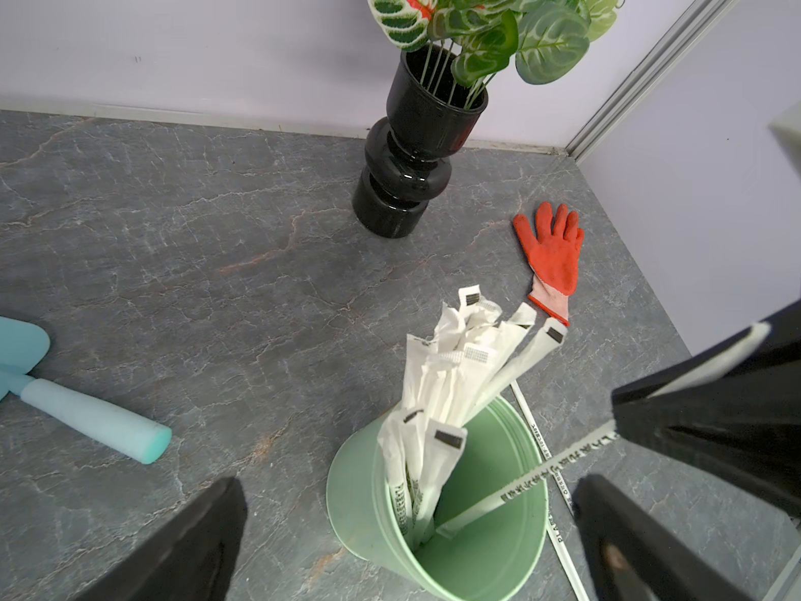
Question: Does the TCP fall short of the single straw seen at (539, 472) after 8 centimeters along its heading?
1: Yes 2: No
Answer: 2

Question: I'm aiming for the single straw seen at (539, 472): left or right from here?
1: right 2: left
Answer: 1

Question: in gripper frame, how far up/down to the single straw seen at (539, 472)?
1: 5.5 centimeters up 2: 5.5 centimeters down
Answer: 2

